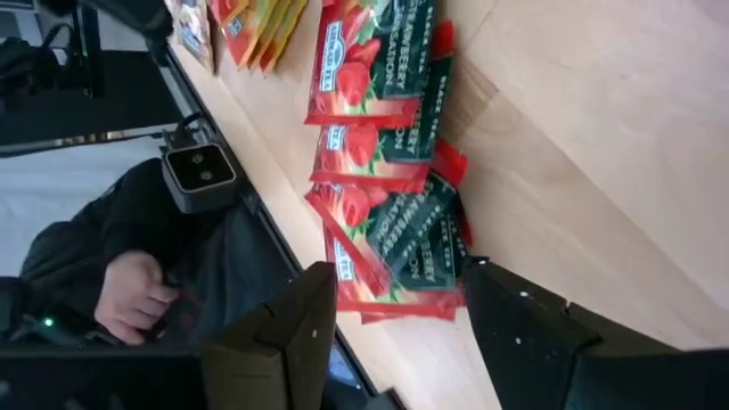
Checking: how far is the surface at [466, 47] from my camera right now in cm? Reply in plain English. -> The surface at [466, 47] sits about 13.5 cm away.
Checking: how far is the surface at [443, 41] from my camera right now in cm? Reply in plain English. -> The surface at [443, 41] sits about 13.9 cm away.
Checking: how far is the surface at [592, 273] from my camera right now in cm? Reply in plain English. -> The surface at [592, 273] sits about 12.2 cm away.
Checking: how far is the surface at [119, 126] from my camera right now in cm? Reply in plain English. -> The surface at [119, 126] sits about 221.4 cm away.
